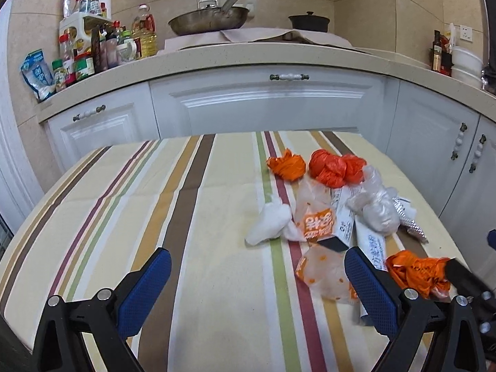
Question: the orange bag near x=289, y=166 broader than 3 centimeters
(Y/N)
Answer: Y

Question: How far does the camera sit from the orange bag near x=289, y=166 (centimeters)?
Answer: From where the picture was taken, the orange bag near x=289, y=166 is about 30.3 centimeters away.

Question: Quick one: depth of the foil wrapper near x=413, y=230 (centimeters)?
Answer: Seen from the camera, the foil wrapper near x=413, y=230 lies at a depth of 20.7 centimeters.

